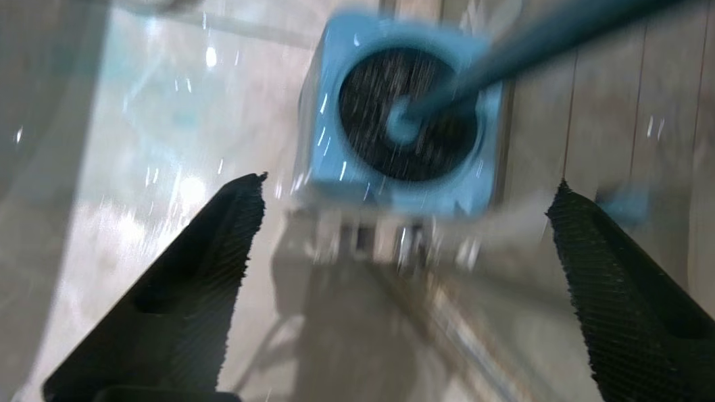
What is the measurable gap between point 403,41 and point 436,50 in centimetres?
2.0

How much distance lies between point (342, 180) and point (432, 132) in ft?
0.184

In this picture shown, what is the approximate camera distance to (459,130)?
233mm

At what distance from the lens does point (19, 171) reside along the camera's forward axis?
316 millimetres

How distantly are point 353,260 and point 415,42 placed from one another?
20.6 cm

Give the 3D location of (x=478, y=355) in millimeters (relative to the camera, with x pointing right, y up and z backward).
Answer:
(111, -142, -390)

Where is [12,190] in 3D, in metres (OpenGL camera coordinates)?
(-0.249, 0.008, -0.314)

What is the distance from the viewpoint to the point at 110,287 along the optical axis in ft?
1.063

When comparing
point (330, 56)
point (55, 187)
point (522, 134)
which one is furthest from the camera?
point (522, 134)

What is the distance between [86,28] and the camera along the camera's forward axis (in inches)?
12.99

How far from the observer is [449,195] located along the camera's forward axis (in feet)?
0.739

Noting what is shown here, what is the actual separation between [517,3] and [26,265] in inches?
18.88

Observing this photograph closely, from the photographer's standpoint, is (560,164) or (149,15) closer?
(149,15)

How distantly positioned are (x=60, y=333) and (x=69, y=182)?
11.1cm

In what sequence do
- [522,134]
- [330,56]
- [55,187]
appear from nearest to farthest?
1. [330,56]
2. [55,187]
3. [522,134]

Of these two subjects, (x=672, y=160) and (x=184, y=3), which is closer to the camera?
(x=184, y=3)

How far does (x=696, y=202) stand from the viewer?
1.561 feet

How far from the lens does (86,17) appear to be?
13.01 inches

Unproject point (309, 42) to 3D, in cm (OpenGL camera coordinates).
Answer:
(-4.0, 13.3, -36.8)

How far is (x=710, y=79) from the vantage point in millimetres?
490

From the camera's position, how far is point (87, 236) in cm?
32.3

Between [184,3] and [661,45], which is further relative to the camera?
[661,45]

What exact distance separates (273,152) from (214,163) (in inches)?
1.85
